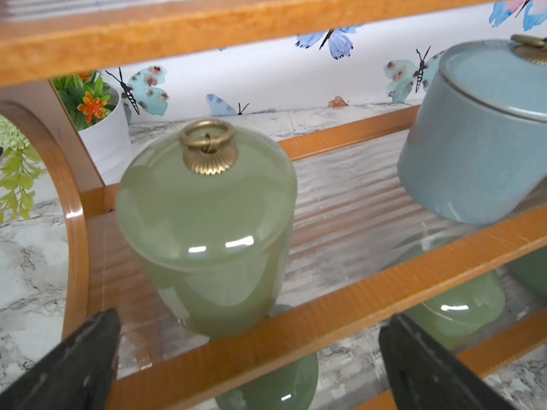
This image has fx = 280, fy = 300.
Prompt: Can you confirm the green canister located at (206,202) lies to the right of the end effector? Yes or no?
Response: no

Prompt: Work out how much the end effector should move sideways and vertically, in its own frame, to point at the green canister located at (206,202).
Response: Move 1.5 cm to the left and 2.9 cm up.

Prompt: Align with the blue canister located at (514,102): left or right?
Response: Right, that's it.

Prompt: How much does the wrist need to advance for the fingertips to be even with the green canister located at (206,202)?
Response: The green canister located at (206,202): 2.5 cm.

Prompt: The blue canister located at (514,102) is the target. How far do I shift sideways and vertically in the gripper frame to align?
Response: To center the blue canister located at (514,102) on the tool axis, the gripper moves 13.2 cm to the right and 5.2 cm up.

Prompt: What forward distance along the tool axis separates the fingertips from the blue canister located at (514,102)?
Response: Roughly 7.4 cm ahead of the tips.

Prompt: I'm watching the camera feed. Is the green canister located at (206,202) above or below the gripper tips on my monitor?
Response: The green canister located at (206,202) appears above the gripper tips in the camera image.

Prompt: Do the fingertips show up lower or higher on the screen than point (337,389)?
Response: In the picture, the fingertips appear higher than point (337,389).

